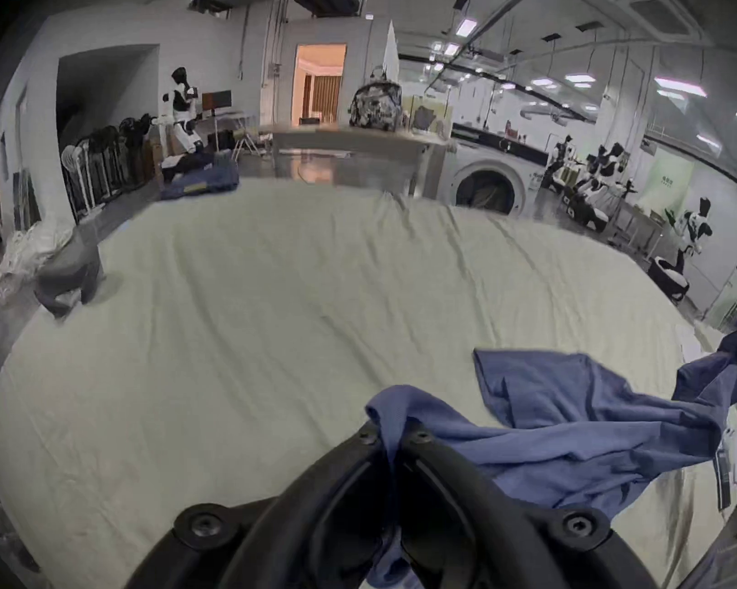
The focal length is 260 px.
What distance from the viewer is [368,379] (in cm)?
29.6

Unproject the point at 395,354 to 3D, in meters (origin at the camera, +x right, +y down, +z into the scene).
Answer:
(0.034, 0.078, 0.326)

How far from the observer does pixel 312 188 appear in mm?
792

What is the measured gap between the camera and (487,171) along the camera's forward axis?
1.197 m

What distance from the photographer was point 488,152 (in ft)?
3.667

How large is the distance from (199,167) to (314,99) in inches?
147.54

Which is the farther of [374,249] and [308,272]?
[374,249]

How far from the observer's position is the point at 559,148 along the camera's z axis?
14.948 feet

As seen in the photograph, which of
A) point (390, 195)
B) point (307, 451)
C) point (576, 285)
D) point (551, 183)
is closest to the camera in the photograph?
point (307, 451)

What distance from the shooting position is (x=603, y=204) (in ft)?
9.720

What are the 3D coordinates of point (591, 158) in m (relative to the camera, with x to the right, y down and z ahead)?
(4.191, -2.724, 3.281)

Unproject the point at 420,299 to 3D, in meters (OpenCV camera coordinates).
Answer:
(0.084, 0.009, 0.415)

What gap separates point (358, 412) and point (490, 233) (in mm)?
619

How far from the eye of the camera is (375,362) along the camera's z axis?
31.4cm

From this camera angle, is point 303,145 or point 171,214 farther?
point 303,145

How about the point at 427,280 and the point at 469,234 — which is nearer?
the point at 427,280

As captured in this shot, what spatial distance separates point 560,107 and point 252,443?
8.299 m

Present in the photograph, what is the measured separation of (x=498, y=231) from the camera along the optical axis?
68.5 cm

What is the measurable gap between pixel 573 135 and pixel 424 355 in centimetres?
783.8

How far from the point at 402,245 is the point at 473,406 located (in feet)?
1.196

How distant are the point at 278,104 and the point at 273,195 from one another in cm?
606.4

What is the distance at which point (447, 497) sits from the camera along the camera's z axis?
61 millimetres

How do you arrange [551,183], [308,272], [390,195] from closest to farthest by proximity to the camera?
[308,272] < [390,195] < [551,183]
